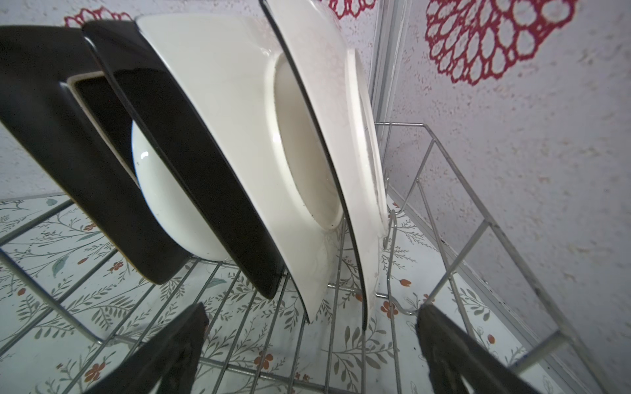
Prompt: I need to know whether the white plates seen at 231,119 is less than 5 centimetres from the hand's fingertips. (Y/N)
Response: N

